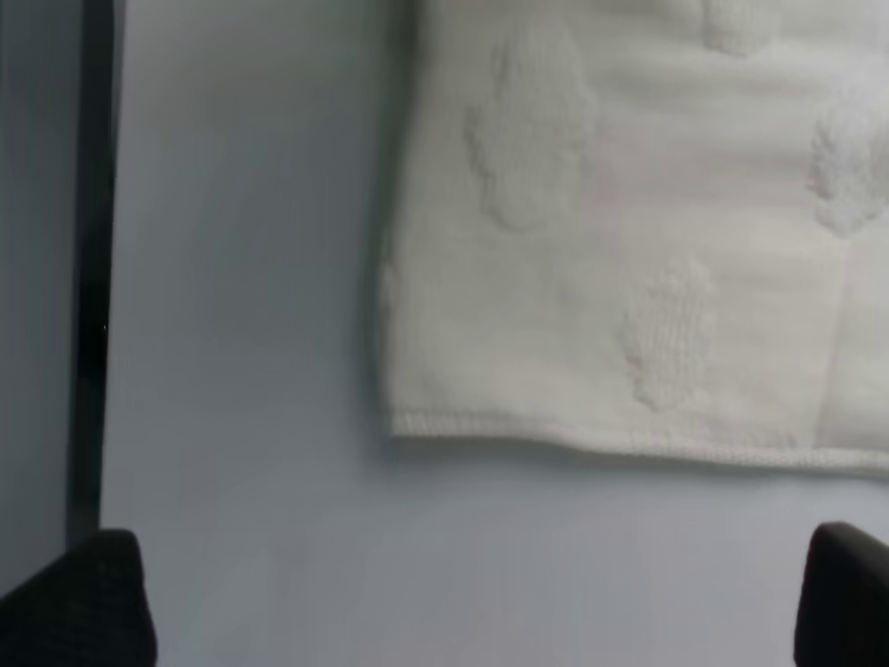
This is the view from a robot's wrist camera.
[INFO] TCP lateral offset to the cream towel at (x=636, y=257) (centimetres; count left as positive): -4.9
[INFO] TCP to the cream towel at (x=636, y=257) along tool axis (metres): 0.108
